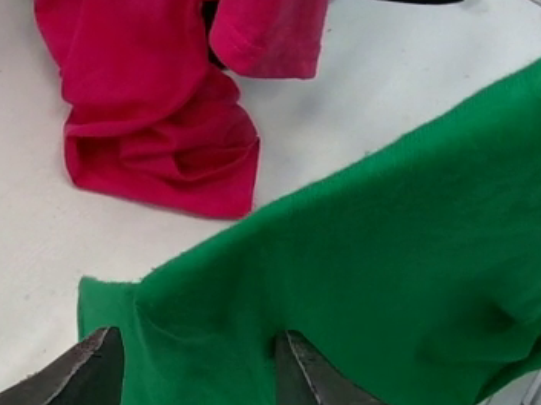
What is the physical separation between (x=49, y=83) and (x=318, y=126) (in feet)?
0.79

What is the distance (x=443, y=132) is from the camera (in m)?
0.12

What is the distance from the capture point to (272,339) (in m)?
0.16

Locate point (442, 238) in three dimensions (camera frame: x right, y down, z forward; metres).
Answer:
(0.041, 0.009, 0.149)

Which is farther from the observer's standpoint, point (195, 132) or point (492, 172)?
point (195, 132)

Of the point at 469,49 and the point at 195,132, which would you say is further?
the point at 469,49

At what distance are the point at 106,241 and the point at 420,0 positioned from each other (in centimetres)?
27.4

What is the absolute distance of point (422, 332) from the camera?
20.5 centimetres

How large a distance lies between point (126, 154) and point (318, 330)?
0.34 metres

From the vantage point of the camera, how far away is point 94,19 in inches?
19.06

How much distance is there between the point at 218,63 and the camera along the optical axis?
1.582 feet

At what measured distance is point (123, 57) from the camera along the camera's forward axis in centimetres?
47.9

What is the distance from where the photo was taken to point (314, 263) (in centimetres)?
14.2

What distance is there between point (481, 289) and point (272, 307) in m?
0.07

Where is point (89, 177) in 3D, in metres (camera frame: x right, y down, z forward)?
(-0.145, -0.020, 0.477)

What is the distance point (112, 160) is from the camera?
0.48m

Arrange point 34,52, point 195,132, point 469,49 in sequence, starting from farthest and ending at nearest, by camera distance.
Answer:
point 469,49 > point 34,52 > point 195,132

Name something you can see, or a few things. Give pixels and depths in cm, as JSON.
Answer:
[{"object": "shirt", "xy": [429, 253], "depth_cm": 15.5}, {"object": "table", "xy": [31, 261], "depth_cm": 43.8}]
